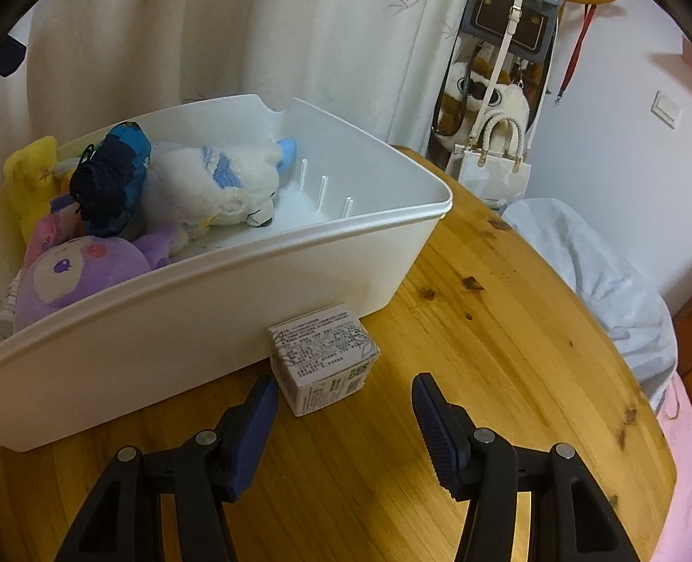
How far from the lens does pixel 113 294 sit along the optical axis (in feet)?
0.21

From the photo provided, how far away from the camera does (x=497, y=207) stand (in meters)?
0.58

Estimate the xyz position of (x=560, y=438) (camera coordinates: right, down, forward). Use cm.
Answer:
(15.0, 10.5, 13.8)

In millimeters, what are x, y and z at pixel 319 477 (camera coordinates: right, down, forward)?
(-12, 91, 112)

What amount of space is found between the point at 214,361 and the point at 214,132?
234 mm

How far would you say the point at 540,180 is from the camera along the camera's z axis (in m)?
0.74

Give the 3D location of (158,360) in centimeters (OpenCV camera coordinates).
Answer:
(-7.4, 3.0, 9.4)

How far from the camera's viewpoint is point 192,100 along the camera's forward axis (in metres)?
0.32

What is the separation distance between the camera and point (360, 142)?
0.18 metres

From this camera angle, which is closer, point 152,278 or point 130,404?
point 152,278

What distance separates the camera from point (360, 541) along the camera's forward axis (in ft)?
0.30

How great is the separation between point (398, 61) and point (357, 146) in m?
0.32

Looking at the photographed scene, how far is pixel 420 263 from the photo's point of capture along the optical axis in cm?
23.2

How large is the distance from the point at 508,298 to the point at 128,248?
0.909 feet

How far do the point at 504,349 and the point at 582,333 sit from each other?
126 mm

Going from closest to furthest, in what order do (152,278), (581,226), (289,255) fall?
1. (152,278)
2. (289,255)
3. (581,226)

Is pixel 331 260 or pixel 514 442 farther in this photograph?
pixel 514 442

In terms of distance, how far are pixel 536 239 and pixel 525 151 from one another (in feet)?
0.76

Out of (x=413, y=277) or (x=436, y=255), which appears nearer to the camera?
(x=413, y=277)

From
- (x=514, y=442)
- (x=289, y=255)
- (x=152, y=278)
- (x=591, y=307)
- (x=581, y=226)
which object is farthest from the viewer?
(x=581, y=226)

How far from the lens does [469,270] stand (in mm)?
240

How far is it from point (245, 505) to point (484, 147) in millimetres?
638

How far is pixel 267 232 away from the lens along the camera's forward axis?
220 millimetres
